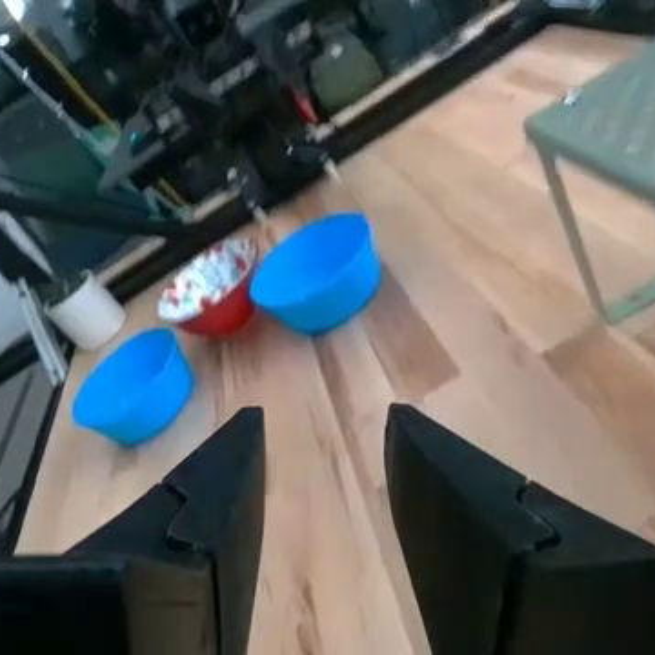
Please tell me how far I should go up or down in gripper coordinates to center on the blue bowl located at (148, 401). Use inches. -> 7.3 in down
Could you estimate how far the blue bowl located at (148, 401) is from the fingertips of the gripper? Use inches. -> 16.8 in
